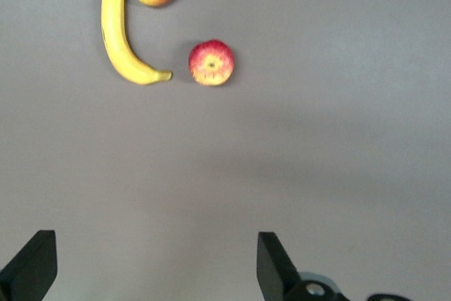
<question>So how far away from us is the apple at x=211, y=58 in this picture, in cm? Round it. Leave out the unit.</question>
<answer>54</answer>
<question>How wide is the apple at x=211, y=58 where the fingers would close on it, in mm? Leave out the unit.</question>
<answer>71</answer>
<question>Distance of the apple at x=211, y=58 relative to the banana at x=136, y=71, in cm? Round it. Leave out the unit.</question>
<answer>13</answer>
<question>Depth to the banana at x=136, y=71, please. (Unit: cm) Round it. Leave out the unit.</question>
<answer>58</answer>
